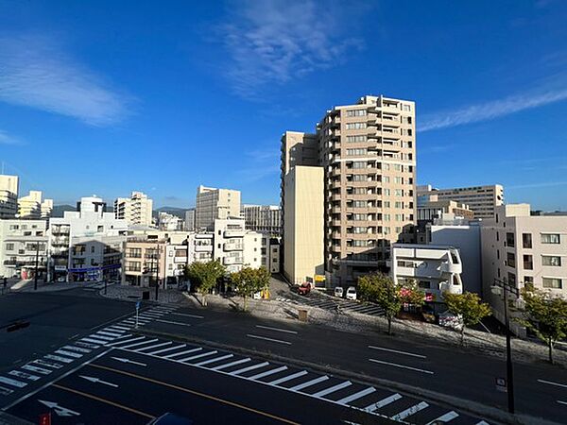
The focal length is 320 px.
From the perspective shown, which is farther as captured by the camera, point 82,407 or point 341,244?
point 341,244

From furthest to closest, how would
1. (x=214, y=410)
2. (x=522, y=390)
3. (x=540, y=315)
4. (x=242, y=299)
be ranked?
(x=242, y=299) → (x=540, y=315) → (x=522, y=390) → (x=214, y=410)

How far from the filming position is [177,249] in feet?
188

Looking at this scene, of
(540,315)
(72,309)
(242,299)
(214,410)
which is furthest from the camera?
(242,299)

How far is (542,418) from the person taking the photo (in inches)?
626

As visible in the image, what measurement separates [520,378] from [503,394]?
4360mm

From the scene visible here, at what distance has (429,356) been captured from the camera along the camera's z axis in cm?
2484

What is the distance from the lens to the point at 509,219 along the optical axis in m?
35.9

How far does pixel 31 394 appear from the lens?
1736 cm

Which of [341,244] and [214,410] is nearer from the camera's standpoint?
[214,410]

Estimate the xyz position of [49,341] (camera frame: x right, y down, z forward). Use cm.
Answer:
(-1939, 1070, 2620)

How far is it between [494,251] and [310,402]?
1382 inches

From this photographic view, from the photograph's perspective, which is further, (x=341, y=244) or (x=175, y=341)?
(x=341, y=244)

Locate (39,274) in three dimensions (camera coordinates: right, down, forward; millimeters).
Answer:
(-49283, 12487, 63750)

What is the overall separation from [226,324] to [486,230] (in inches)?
1449

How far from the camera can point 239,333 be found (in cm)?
2928

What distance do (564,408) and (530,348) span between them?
13.0 m

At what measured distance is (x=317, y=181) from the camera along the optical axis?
62594 millimetres

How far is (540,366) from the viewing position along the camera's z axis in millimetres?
23750

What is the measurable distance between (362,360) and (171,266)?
4237 cm

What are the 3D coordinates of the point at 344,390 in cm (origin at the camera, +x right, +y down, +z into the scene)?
(350, 1024, 1816)

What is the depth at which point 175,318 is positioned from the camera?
3491 cm

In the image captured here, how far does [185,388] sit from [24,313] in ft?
99.0
